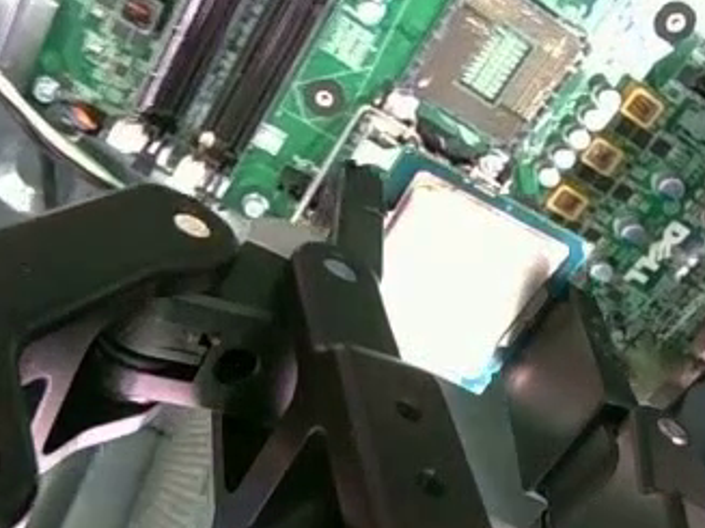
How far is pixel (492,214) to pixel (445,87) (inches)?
around 4.8 inches

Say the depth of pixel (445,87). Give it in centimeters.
around 26.0 centimeters

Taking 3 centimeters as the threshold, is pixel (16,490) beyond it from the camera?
yes

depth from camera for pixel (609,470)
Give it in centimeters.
around 11.8 centimeters

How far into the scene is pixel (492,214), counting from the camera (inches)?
around 5.8 inches

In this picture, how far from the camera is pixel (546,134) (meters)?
around 0.267 meters

